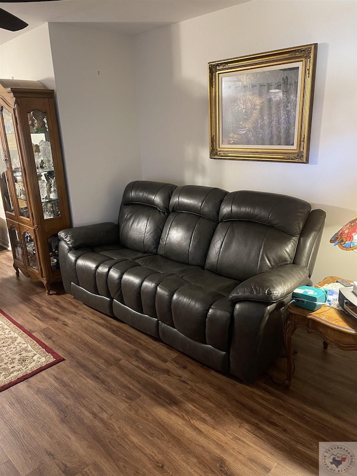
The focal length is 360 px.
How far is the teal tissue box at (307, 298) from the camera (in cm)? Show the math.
Endpoints: (291, 298), (327, 298)
True size ≈ 20.4 cm
Size in pixels = 327 - 291 = 36 px
Distance = focal length · true size / size in pixels = 360 · 20.4 / 36 = 204.0 cm
